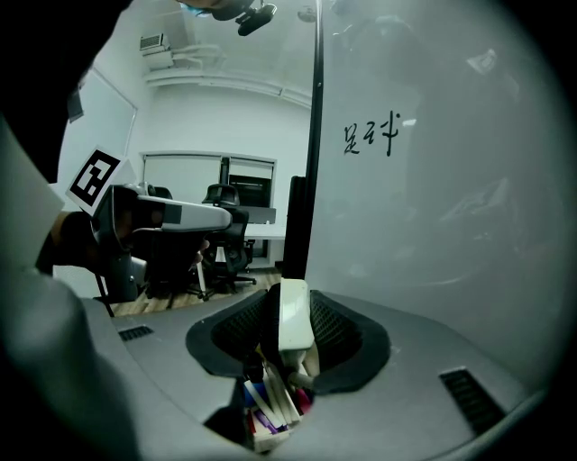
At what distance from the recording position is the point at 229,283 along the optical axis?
4.779 ft

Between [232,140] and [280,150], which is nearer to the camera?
[232,140]

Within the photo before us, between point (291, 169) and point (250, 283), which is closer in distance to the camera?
point (250, 283)

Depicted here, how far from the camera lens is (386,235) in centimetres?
6.8

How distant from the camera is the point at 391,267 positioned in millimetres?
64

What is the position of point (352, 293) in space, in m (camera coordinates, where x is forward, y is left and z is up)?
(0.089, -0.046, -0.048)

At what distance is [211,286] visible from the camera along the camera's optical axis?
4.965ft

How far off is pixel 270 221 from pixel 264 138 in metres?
1.323

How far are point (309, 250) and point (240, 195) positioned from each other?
2.173 metres

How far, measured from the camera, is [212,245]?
1320 mm

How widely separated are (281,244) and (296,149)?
1.663 metres

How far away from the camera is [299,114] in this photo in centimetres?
191.2

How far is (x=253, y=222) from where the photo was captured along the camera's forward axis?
1.968 metres

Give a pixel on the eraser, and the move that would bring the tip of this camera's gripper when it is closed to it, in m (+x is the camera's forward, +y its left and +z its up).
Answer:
[295,325], offset (-0.023, -0.011, -0.015)

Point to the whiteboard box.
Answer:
(264, 440)

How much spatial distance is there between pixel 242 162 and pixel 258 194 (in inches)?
22.45

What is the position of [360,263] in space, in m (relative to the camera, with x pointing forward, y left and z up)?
(0.085, -0.048, -0.024)

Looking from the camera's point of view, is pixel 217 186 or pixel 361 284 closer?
pixel 361 284

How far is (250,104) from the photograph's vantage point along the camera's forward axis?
1.655 m
